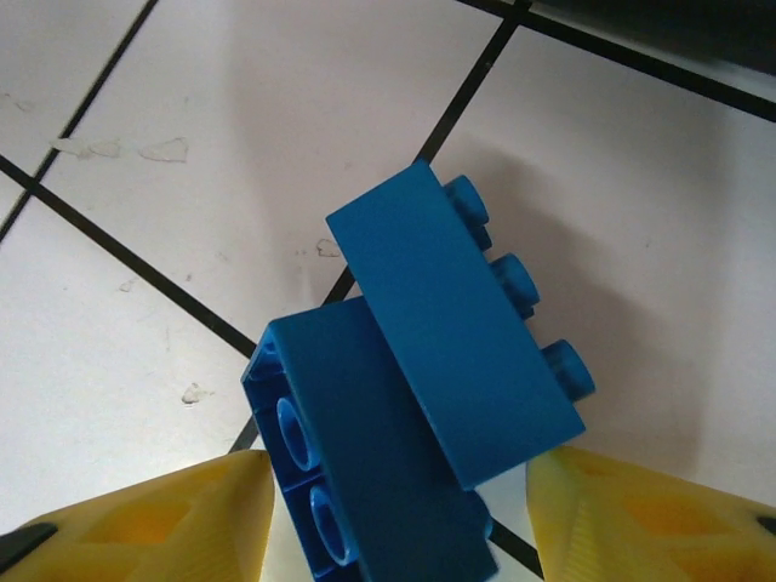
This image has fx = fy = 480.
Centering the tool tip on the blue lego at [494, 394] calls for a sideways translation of 0.5 in to the right.
